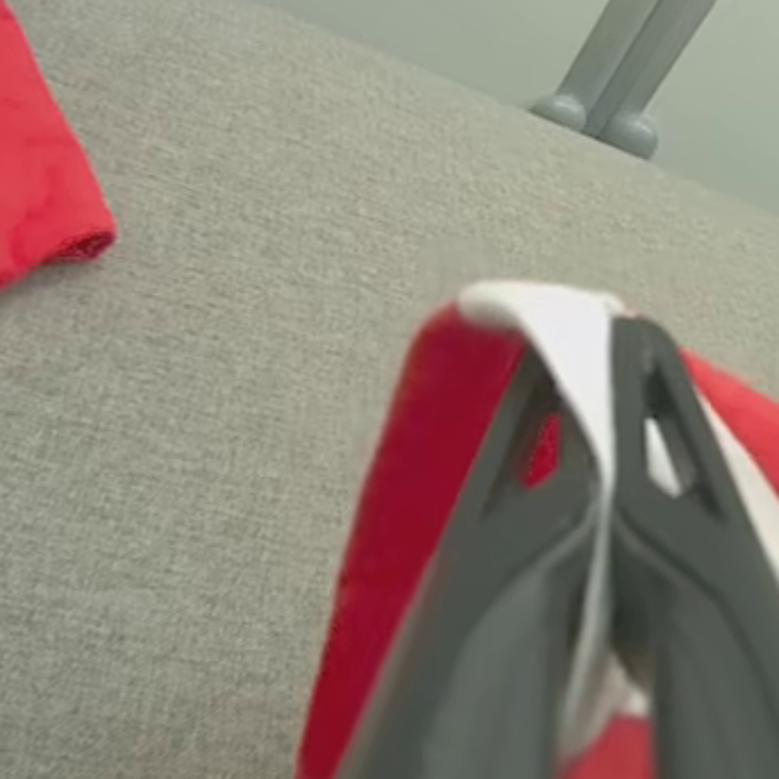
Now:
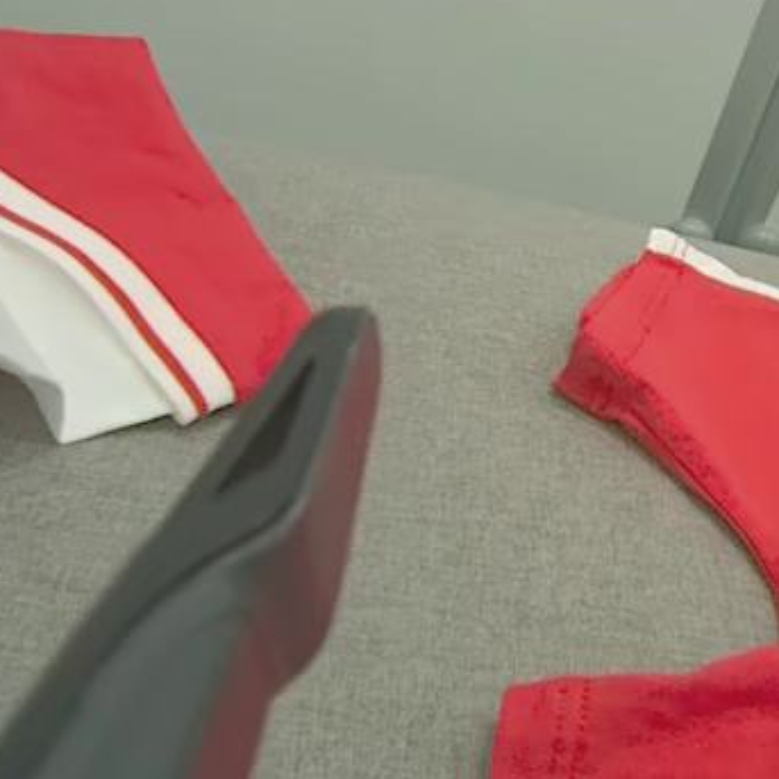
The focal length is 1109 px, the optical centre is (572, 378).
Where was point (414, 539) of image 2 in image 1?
[188, 495]
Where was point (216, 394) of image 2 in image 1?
out of view
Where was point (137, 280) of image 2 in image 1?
out of view
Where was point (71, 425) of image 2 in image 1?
out of view
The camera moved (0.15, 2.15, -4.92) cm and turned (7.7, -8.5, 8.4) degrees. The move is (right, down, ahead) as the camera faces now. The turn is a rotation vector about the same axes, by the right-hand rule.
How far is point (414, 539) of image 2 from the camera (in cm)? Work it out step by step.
In image 1: (188, 495)
Lens distortion: small
With the camera's turn undone = (188, 495) rotated by (-7.7, 8.5, -8.4) degrees = (388, 684)
Parallax in y = 684 - 539 = 145 px
Pixels from centre = 684 - 378 = 306 px
Depth = (focal length × move down - pixels from centre × move ahead) / parallax = (1109 × 2.15 - 306 × (-4.92)) / 145 = (2384.35 - (-1505.52)) / 145 = 3889.87 / 145 = 26.8 cm
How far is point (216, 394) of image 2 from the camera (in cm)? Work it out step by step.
In image 1: out of view, so can't triangulate
Depth by eye ≈ 27.3 cm
